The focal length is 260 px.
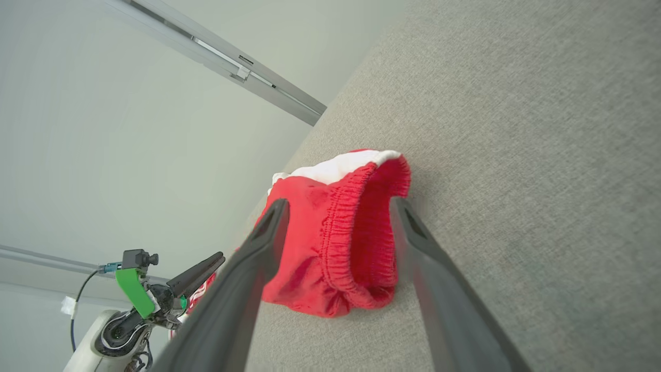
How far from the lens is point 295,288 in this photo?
0.17 meters

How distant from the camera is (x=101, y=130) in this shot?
650 millimetres

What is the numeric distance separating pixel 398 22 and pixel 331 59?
0.36 meters

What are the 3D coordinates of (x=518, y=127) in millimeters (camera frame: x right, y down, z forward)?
(106, -32, 142)

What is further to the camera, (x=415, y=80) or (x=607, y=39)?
(x=415, y=80)

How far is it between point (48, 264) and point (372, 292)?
131.3 cm

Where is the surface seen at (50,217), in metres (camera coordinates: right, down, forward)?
(-0.914, 0.108, 0.789)

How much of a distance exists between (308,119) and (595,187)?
66.9 cm

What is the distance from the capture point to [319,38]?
1.968 ft

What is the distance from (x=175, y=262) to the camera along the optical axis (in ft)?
3.35

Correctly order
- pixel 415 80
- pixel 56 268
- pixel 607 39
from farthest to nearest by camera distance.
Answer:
pixel 56 268 → pixel 415 80 → pixel 607 39

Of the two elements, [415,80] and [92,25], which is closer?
[415,80]

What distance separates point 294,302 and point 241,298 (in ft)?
0.39

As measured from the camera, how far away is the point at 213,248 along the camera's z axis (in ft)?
3.28

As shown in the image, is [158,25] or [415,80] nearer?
[415,80]

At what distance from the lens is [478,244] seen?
138 mm

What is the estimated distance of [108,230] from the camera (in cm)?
86.1

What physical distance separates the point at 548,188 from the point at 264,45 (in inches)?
24.93

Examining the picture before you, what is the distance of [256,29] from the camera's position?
0.57 metres

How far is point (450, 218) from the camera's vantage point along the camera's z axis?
0.515ft

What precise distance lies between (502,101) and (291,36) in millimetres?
560

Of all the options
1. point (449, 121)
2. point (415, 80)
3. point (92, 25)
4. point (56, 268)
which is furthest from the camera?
point (56, 268)

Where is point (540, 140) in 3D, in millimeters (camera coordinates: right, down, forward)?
(110, -23, 129)
